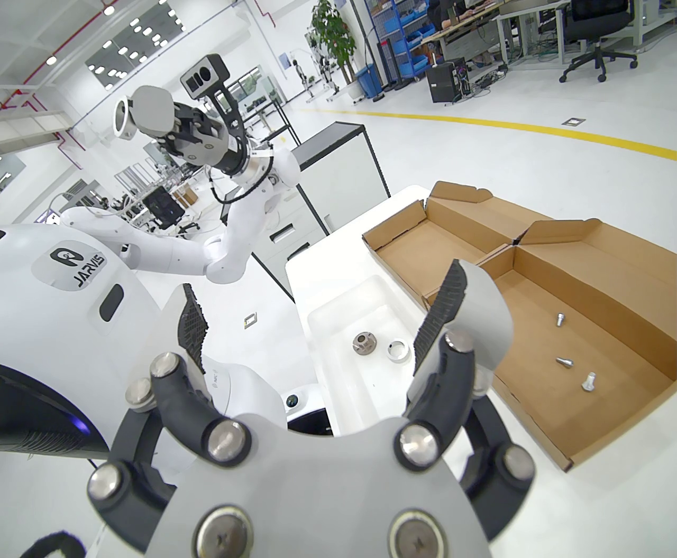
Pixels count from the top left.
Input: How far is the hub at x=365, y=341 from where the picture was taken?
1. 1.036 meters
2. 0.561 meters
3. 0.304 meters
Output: 2. 0.561 meters
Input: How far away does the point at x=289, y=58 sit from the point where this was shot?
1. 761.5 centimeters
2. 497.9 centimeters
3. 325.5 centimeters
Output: 2. 497.9 centimeters
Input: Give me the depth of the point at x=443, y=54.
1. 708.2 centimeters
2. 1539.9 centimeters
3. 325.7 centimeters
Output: 3. 325.7 centimeters
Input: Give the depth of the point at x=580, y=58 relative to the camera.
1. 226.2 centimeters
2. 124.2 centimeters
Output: 1. 226.2 centimeters
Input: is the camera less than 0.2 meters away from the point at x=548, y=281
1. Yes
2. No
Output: 2. No
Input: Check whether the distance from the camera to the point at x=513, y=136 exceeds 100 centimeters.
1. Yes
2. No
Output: 1. Yes
